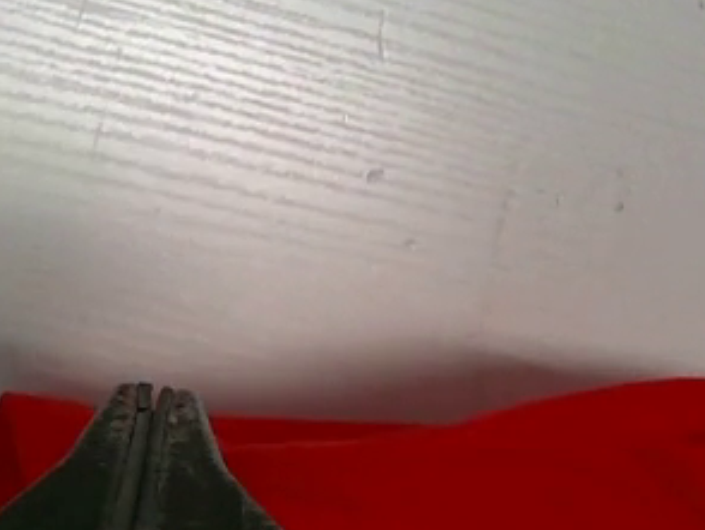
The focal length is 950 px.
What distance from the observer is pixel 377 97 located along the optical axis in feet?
0.775

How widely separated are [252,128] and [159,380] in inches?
2.56

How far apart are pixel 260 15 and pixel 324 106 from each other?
1.05 inches

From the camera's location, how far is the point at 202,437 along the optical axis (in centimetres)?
11.7

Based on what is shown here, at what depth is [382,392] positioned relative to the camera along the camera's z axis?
245 millimetres

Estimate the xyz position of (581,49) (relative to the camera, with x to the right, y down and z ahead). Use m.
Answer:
(0.056, -0.054, 0.253)

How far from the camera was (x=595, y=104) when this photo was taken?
0.839 ft

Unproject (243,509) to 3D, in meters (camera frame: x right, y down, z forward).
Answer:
(-0.011, 0.025, 0.093)

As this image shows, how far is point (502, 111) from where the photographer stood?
24.7 centimetres

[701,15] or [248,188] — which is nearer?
[248,188]

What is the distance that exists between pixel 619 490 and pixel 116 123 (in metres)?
0.163

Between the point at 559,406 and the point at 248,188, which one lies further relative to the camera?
the point at 559,406

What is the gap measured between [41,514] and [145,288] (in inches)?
5.39

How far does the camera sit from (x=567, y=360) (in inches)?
10.29

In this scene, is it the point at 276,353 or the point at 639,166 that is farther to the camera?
the point at 639,166

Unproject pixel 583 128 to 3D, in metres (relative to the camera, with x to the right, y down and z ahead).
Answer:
(0.058, -0.035, 0.255)

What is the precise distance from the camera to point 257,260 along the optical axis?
0.231m

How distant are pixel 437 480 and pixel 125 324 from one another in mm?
88

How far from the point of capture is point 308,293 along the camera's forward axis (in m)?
0.236

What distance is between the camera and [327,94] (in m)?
0.232

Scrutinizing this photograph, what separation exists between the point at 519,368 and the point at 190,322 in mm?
89
